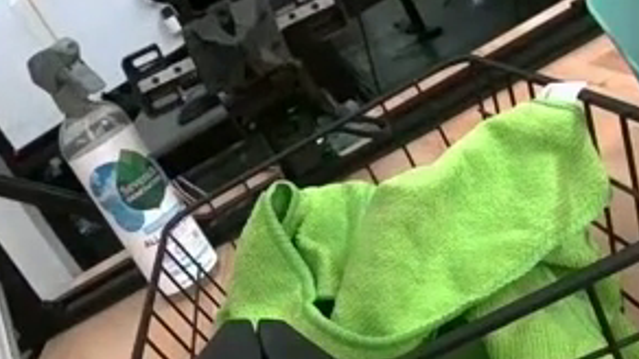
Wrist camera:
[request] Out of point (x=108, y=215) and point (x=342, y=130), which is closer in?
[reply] Point (x=108, y=215)
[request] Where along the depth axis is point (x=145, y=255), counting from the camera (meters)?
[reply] 0.671 m
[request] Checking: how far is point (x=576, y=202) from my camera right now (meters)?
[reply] 0.302 m
